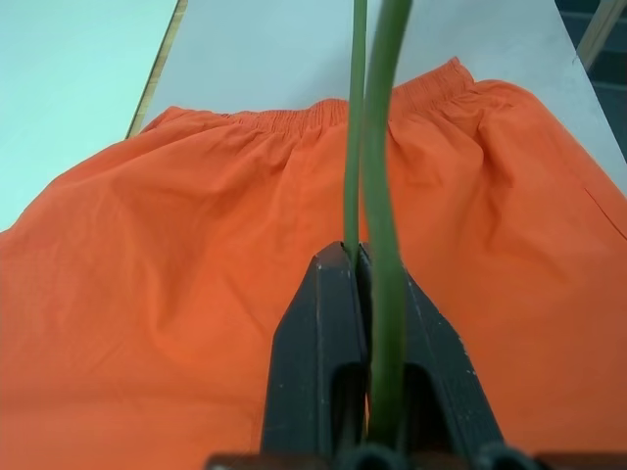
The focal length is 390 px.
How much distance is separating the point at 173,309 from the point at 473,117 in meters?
0.243

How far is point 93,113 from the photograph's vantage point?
1.258 ft

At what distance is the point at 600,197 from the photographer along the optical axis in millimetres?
237

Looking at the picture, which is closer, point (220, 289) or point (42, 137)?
point (220, 289)

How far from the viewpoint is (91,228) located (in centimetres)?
25.9

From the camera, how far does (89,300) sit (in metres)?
0.250

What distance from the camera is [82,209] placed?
26.0 cm

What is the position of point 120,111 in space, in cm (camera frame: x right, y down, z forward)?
(-18.9, -12.2, 37.8)

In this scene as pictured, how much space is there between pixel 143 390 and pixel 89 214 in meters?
0.121

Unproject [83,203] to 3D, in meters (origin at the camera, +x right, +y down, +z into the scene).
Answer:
(-0.155, -0.022, 0.261)

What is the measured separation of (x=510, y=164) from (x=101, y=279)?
28.0 centimetres

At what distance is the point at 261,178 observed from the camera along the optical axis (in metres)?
0.284

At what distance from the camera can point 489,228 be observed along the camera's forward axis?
0.800 feet

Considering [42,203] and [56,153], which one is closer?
[42,203]

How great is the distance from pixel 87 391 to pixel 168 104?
0.859 ft

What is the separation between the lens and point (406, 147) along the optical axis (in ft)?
0.857

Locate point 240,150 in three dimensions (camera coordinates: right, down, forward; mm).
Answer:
(-55, -65, 297)

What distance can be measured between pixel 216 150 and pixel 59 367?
0.578 feet

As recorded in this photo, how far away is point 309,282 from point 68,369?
231 millimetres

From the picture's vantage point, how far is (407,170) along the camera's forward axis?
25.8cm

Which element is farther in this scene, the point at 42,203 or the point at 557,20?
the point at 557,20
